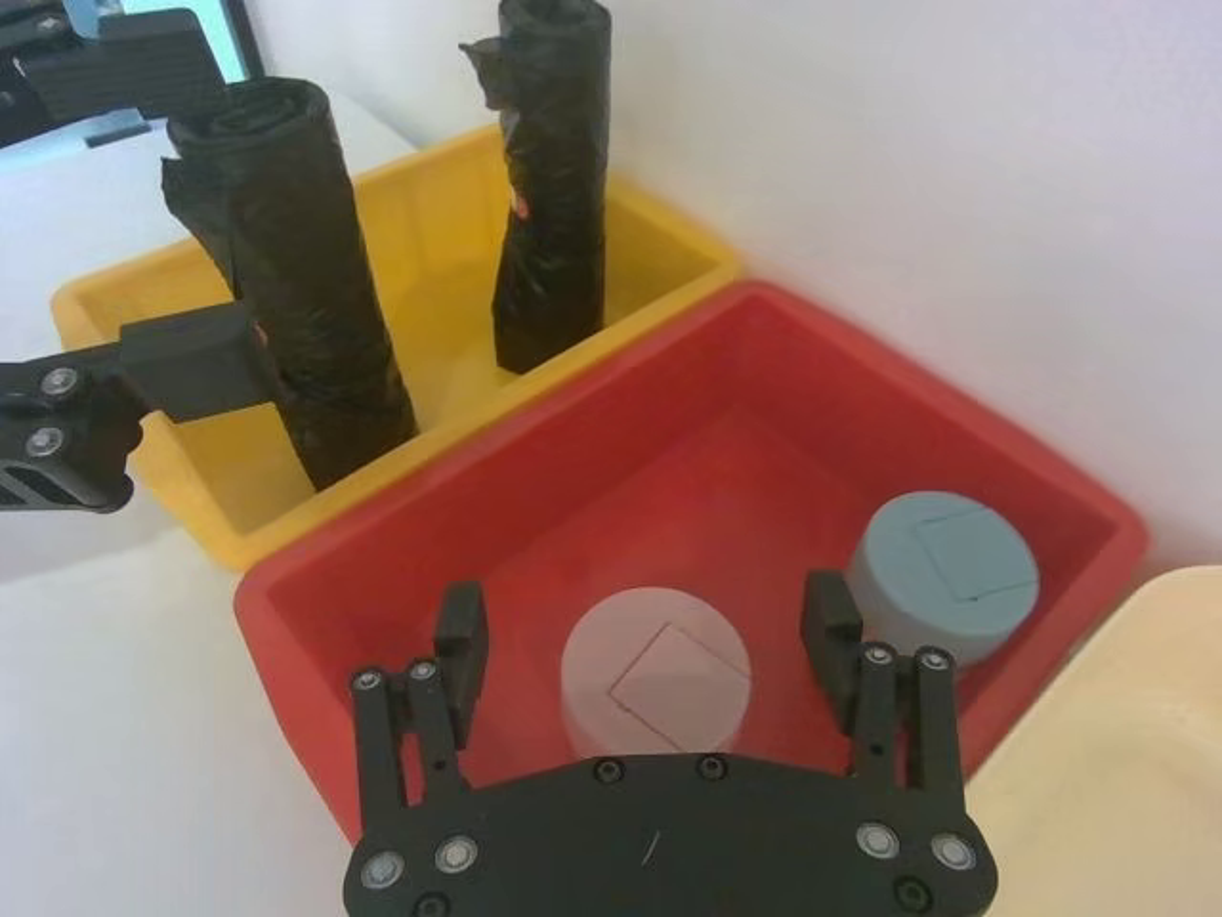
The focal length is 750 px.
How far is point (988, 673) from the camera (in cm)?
21.7
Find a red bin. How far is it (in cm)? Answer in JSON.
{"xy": [764, 430], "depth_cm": 34.4}
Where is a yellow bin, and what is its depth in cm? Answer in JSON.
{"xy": [430, 201], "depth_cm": 39.3}
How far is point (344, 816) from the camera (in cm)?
18.2
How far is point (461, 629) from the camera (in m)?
0.155
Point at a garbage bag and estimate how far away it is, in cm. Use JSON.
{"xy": [289, 268], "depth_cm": 23.6}
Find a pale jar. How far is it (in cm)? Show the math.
Pixel: (653, 677)
Edges: (563, 674), (750, 668)
Size in the image = sqrt((750 - 563)^2 + (674 - 668)^2) = 187 px
Physical size ≈ 4.8 cm
Depth = focal length * physical size / size in the image = 750 * 4.8 / 187 = 19.3 cm
